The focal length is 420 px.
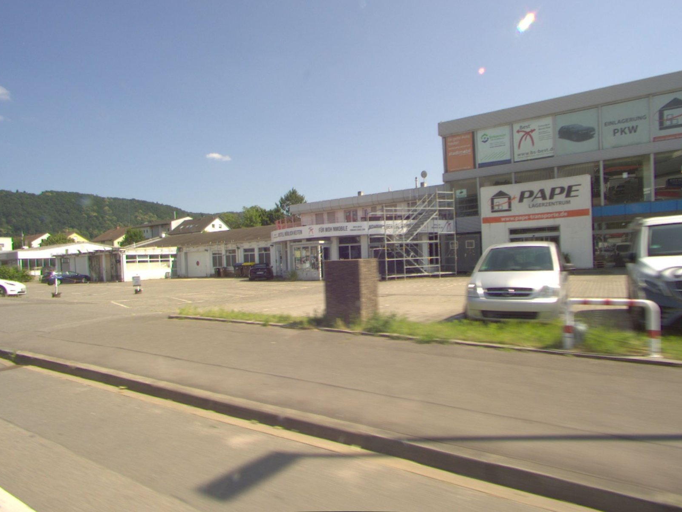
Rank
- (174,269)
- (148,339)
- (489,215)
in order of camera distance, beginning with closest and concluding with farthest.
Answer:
(148,339) → (489,215) → (174,269)

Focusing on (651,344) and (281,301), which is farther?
(281,301)

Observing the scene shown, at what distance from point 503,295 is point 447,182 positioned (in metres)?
25.4

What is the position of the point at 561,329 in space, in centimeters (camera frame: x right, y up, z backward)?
(323, -104, -609)

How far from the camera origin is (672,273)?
6006 millimetres

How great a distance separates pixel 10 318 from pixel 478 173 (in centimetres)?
2745

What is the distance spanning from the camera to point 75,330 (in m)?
8.90

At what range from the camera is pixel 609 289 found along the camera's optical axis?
15.7 meters

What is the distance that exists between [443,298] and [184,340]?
33.0 feet

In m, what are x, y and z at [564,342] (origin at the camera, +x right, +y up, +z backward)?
(3.05, -1.14, -5.68)

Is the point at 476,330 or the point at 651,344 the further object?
the point at 476,330

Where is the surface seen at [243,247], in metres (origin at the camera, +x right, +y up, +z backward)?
(-10.84, 0.91, -46.44)

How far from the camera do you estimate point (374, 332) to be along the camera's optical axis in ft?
22.7

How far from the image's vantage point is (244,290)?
22647 mm

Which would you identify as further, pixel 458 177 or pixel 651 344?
pixel 458 177

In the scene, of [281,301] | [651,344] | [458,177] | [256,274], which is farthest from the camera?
[256,274]

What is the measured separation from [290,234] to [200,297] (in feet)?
44.0

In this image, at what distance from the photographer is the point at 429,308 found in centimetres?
1171

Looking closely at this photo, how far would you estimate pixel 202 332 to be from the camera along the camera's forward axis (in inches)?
306

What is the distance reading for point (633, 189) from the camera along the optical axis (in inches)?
1558

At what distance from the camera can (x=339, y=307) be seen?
7.66m

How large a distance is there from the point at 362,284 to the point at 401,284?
1533cm

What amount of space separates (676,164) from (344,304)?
31.7m
